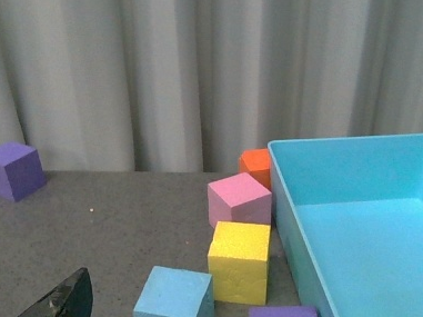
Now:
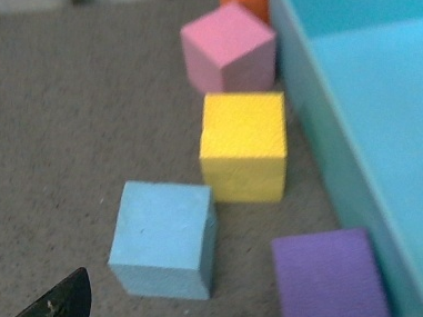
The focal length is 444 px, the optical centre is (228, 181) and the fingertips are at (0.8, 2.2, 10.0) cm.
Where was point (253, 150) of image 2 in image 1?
[245, 254]
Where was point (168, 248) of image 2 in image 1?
[176, 306]
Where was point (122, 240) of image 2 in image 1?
[145, 298]
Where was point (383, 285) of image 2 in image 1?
out of view
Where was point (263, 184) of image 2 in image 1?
[251, 286]
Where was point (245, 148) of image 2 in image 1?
[240, 253]
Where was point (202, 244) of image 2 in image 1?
[200, 307]
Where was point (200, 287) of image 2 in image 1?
out of view
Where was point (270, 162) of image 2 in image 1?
[256, 266]
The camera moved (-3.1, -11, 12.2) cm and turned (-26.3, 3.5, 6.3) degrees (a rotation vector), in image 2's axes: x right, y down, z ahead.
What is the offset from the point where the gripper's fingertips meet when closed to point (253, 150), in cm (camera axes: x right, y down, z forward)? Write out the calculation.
Same point in image 1: (245, 254)
Lens distortion: small
Corrected for the turn = (245, 254) rotated by (26.3, -3.5, -6.3) degrees = (214, 45)
Shift in y = 45 - 150 = -105 px
Pixels from centre = 45 - 181 = -136 px
Depth = (focal length * move down - pixels from centre * move ahead) / shift = (444 * (-11) - (-136) * 12.2) / (-105) = (-4884 - (-1659.2)) / (-105) = -3224.8 / (-105) = 30.7 cm
Right of the camera = (x - centre x) * depth / focal length = (253 - 228) * 30.7 / 444 = 1.7 cm
Down from the camera = (y - centre y) * depth / focal length = (150 - 181) * 30.7 / 444 = -2.1 cm
From the fingertips = (right, down, depth) - fingertips = (1.7, -2.1, 30.7) - (0.8, 2.2, 10.0) = (0.9, -4.3, 20.7) cm
Is that point where the fingertips would close? no
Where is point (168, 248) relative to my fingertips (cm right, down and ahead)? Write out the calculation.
Same point in image 1: (176, 306)
Lens distortion: small
Corrected for the turn = (176, 306) rotated by (26.3, -3.5, -6.3) degrees = (152, 105)
Shift in y = 105 - 248 = -143 px
Pixels from centre = 105 - 181 = -76 px
Depth = (focal length * move down - pixels from centre * move ahead) / shift = (444 * (-11) - (-76) * 12.2) / (-143) = (-4884 - (-927.2)) / (-143) = -3956.8 / (-143) = 27.7 cm
Right of the camera = (x - centre x) * depth / focal length = (168 - 228) * 27.7 / 444 = -3.7 cm
Down from the camera = (y - centre y) * depth / focal length = (248 - 181) * 27.7 / 444 = 4.2 cm
From the fingertips = (right, down, depth) - fingertips = (-3.7, 4.2, 27.7) - (0.8, 2.2, 10.0) = (-4.5, 2.0, 17.7) cm
Is that point where the fingertips would close? no
